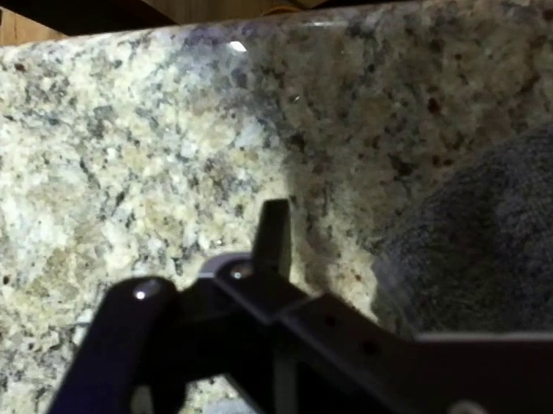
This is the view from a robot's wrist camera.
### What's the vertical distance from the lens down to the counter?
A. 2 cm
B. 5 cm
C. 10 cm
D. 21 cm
D.

